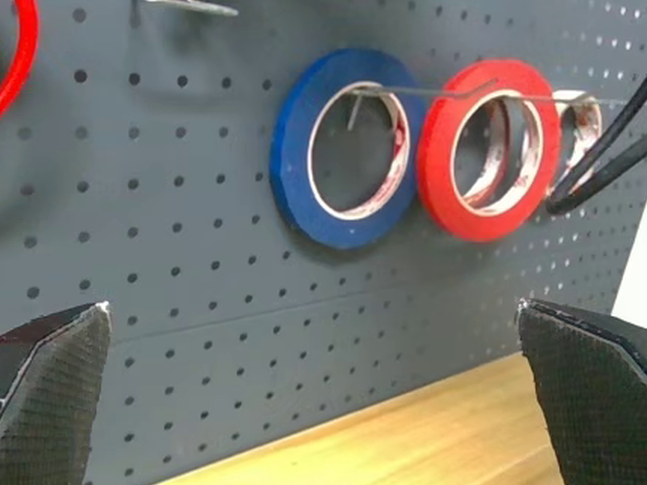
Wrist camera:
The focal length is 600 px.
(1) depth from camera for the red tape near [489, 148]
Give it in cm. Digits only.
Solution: 43.6
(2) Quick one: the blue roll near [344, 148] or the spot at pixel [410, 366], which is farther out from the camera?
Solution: spot at pixel [410, 366]
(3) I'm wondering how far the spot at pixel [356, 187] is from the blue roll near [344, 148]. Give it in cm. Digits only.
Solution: 2.8
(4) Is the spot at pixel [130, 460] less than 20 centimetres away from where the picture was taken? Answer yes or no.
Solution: No
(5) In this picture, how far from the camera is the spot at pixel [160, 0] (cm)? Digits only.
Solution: 26.5
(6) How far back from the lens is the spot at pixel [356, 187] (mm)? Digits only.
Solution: 376
